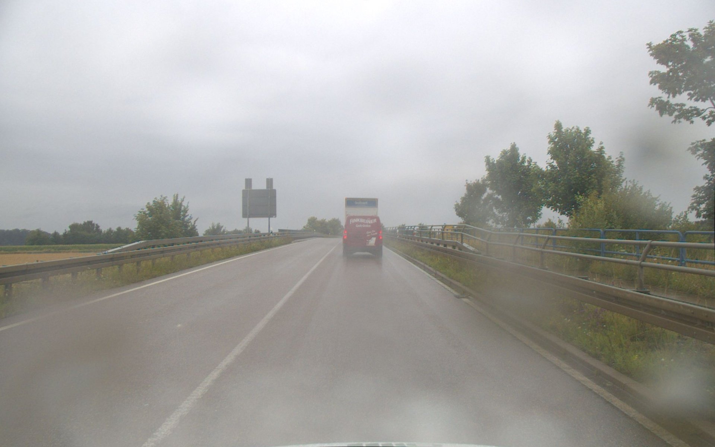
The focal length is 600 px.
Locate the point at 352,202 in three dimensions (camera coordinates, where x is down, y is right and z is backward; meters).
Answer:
(-1.24, -0.80, -45.93)

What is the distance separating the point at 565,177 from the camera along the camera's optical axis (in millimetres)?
26663

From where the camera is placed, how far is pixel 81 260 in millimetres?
13057

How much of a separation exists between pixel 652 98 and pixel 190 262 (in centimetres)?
1531

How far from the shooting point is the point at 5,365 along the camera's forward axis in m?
6.36

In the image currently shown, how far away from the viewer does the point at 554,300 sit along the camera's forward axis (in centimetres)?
1014

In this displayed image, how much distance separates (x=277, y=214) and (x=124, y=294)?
1600 inches

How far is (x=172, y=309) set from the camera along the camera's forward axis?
34.3 feet

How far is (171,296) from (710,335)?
9.76 m

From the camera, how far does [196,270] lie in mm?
18937

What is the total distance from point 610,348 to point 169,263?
16302 mm

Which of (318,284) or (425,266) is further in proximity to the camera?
(425,266)

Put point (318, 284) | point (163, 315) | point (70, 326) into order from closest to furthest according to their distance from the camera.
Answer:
point (70, 326) < point (163, 315) < point (318, 284)

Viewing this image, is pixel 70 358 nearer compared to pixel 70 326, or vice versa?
pixel 70 358

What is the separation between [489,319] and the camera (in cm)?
961

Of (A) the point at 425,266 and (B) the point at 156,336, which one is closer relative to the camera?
(B) the point at 156,336

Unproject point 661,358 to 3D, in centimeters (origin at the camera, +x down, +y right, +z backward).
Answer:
(132, 300, -604)

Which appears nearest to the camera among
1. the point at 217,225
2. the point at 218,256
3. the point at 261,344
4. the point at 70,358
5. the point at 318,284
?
the point at 70,358

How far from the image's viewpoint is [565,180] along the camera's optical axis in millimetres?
26468

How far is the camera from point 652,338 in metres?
6.87

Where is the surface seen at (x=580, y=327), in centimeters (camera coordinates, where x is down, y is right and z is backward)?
(131, 278, -772)

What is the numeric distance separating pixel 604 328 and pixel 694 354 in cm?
155

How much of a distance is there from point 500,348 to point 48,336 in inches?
228
